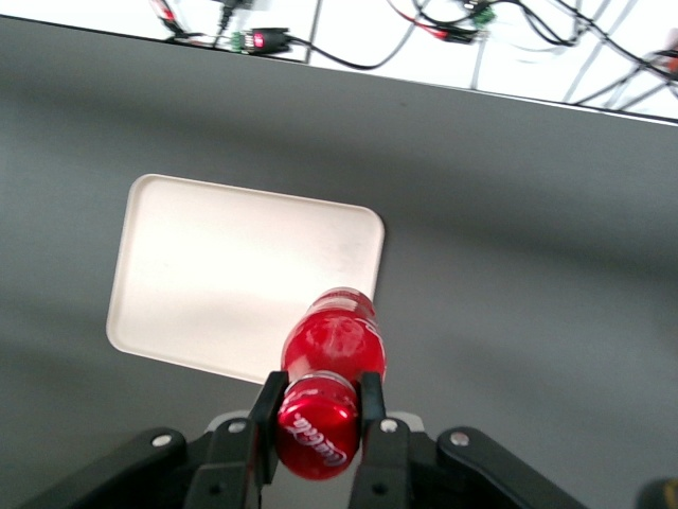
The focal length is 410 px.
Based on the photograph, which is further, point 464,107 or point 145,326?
point 145,326

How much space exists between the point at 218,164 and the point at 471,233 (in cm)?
37.1

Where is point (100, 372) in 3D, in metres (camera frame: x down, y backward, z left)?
(0.175, -0.602, 0.363)

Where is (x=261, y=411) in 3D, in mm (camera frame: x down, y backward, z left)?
(46, -121, 24)

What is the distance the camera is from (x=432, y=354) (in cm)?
54.3

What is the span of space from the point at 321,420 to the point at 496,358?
470 mm

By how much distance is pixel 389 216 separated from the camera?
559 millimetres

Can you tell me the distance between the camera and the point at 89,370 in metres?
0.60

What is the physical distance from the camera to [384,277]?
556mm

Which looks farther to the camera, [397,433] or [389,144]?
[389,144]

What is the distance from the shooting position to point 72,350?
61.0 cm

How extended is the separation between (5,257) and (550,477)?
84.8 cm

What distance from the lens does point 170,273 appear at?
0.60 m

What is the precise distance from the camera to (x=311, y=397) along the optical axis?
121 mm

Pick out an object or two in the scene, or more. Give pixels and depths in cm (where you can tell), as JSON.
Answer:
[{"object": "bottle", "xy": [329, 365]}, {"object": "tray", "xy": [234, 269], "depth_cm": 58.3}]

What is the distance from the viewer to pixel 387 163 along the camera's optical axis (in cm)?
56.3

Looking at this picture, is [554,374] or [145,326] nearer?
[554,374]

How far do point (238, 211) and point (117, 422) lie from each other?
359 mm
